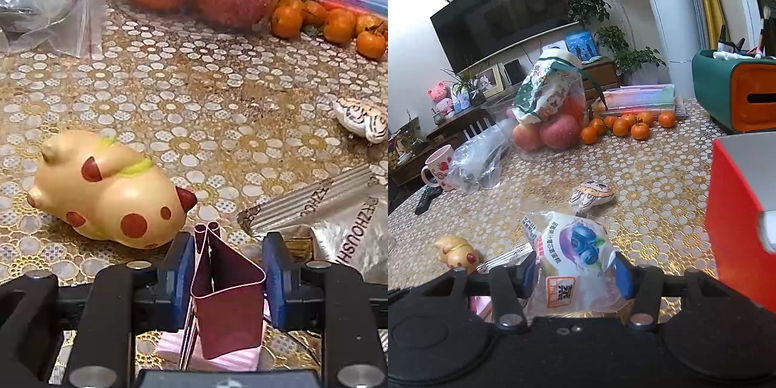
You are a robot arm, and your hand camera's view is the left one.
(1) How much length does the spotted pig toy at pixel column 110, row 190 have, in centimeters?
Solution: 7.5 cm
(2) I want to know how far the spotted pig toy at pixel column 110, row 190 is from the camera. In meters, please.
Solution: 0.199 m
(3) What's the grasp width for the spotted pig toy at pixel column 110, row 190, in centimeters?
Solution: 4.7 cm
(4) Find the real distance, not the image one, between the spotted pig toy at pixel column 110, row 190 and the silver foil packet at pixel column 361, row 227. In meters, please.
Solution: 0.118 m
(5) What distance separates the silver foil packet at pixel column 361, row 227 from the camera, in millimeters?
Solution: 207 mm
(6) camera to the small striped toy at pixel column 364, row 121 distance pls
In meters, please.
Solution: 0.324 m
